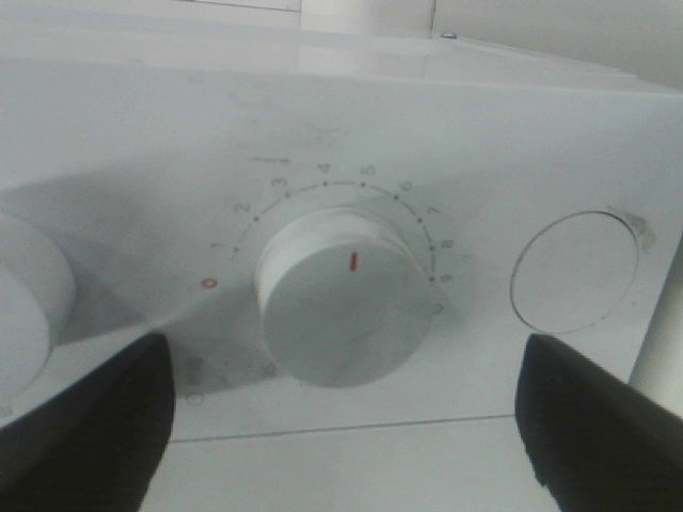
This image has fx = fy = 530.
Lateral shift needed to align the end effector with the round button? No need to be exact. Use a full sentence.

Relative to the jaws, the side-to-side position of the round button is 6 cm right.

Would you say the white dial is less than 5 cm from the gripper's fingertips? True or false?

true

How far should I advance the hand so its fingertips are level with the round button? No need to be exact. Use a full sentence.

The fingertips would come level with the round button after a forward move of 2 cm.

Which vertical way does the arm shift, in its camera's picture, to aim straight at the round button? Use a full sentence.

In the camera picture, the vertical way to aim at the round button is up.

